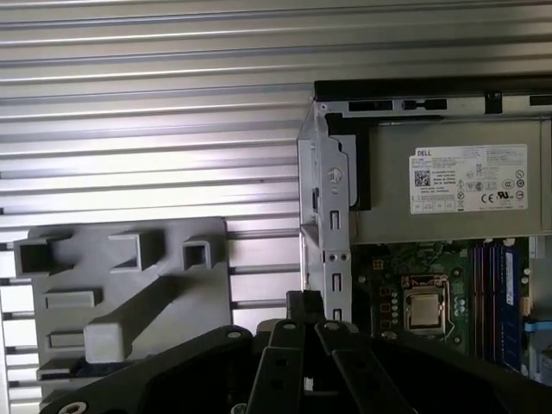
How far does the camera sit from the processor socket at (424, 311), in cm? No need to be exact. The processor socket at (424, 311) sits 37 cm from the camera.
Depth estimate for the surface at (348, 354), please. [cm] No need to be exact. The camera is separated from the surface at (348, 354) by 10 cm.
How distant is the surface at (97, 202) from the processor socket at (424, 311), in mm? The real-world distance between the processor socket at (424, 311) and the surface at (97, 202) is approximately 377 mm.
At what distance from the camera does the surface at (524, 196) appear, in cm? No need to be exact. The surface at (524, 196) sits 22 cm from the camera.
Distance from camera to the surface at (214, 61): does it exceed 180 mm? yes
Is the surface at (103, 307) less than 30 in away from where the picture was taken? yes
